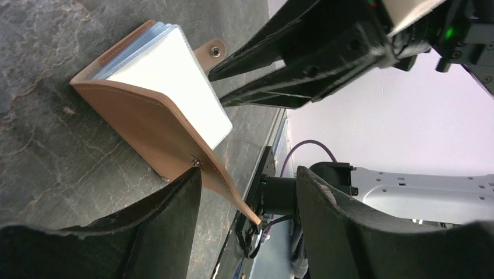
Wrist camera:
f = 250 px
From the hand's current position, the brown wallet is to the left.
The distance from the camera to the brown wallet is 116 mm.
